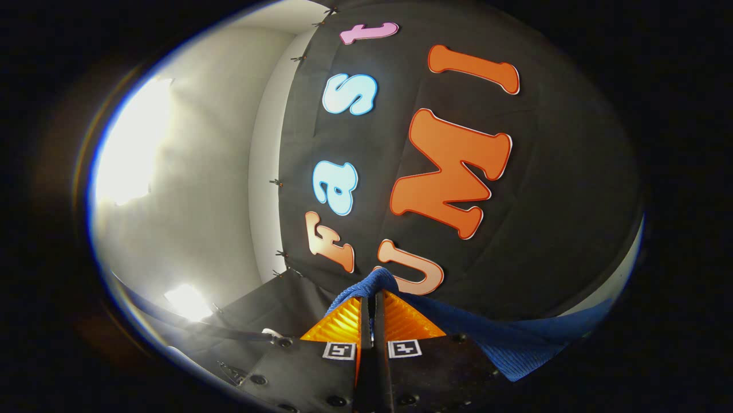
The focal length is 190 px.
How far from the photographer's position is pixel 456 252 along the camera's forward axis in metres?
0.577

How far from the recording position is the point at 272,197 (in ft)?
3.620

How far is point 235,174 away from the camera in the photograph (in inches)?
40.78

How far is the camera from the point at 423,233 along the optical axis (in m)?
0.624

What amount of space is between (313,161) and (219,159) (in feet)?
2.420

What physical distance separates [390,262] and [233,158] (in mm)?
1243

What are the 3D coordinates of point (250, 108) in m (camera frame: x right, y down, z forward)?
(-0.820, -0.807, 0.894)

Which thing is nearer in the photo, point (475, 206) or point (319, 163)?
point (475, 206)

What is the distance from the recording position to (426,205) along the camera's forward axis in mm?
589

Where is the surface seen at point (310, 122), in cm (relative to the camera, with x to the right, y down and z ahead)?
(-27.2, -47.0, 74.3)

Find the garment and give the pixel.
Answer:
(516, 338)

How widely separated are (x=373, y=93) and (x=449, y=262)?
0.737 m

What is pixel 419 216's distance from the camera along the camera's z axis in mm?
615

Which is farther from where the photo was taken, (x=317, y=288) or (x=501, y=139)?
(x=317, y=288)

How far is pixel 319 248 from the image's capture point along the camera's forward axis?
95.8cm

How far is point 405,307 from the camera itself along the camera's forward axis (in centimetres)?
10.8

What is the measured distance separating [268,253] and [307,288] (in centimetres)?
46.2
